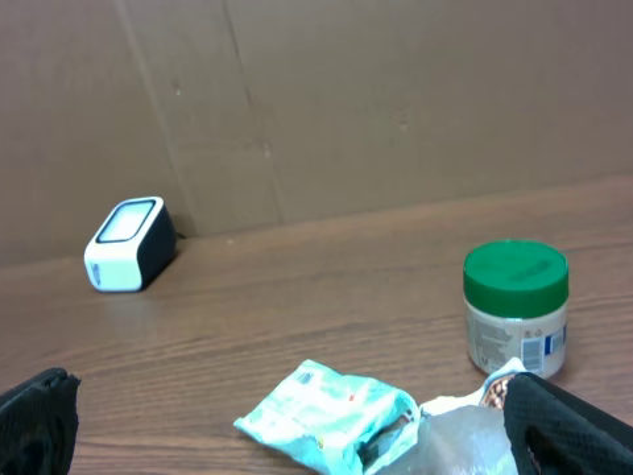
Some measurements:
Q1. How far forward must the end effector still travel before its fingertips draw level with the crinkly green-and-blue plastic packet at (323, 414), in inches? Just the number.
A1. 5.3

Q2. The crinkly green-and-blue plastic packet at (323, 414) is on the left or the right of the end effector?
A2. right

